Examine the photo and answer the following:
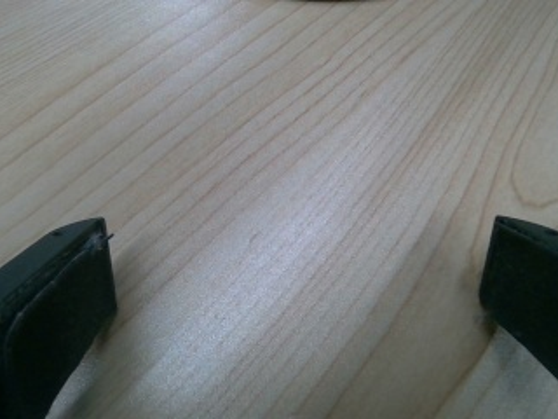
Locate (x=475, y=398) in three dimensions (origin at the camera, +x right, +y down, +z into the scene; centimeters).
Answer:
(4.5, 4.3, 8.9)

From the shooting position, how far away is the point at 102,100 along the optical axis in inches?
4.86

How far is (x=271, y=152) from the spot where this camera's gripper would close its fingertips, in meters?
0.026

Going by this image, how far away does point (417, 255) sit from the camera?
0.104m

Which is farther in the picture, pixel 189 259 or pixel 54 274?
pixel 189 259

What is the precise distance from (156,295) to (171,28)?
3.95 inches

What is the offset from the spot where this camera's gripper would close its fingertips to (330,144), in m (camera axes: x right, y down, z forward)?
(0.013, -0.028, 0.005)

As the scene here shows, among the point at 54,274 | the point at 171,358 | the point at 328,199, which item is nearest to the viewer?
the point at 54,274

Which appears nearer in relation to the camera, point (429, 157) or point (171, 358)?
point (171, 358)

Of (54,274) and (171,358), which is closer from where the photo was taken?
(54,274)

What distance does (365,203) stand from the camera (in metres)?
0.110

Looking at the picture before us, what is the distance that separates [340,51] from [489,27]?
0.058 metres

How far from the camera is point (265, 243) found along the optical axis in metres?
0.104

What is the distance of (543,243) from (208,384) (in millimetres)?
74

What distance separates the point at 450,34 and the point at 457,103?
0.110ft

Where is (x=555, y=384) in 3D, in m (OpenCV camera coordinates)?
(0.060, 0.038, 0.086)

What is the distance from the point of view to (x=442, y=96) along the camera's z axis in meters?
0.129

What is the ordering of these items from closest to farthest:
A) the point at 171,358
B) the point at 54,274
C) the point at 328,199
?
the point at 54,274
the point at 171,358
the point at 328,199

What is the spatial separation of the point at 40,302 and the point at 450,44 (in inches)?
5.88

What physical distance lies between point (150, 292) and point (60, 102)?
0.075m

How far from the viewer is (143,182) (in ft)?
0.362

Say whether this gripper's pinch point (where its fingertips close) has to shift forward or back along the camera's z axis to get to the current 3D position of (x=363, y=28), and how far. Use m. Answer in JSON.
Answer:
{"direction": "forward", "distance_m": 0.029}

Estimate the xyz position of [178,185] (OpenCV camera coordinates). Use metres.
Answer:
(-0.030, -0.007, 0.110)

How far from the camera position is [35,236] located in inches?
3.97

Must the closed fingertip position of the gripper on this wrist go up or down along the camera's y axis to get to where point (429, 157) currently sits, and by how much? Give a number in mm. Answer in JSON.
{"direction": "up", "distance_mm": 23}

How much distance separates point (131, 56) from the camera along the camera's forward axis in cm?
13.2

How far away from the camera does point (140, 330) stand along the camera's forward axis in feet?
0.302
